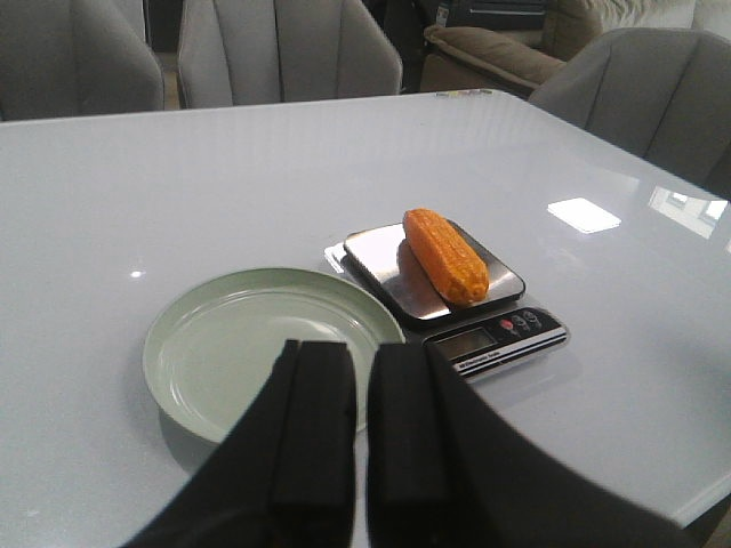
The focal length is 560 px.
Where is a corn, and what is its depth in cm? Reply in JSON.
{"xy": [455, 268], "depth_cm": 47.1}
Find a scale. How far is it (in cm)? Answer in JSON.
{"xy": [488, 336], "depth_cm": 47.9}
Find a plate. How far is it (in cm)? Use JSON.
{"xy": [214, 345], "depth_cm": 44.7}
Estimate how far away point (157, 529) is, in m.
0.065
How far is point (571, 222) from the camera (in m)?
0.722
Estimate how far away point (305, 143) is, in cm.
82.8
